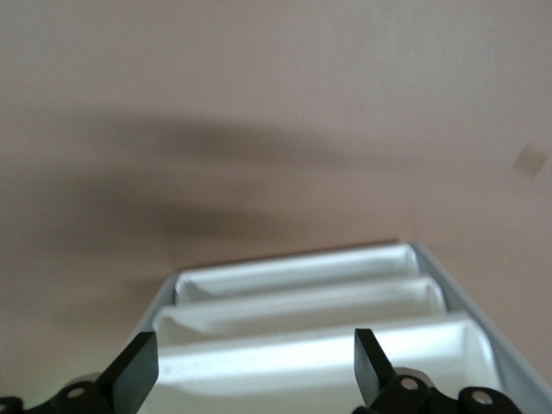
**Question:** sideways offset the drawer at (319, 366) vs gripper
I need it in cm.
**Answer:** Should be 4.0 centimeters to the right.

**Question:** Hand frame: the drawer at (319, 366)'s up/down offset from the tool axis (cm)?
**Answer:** Should be 5.6 centimeters down.

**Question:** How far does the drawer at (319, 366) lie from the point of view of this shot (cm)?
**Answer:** It's about 23.9 centimeters away.

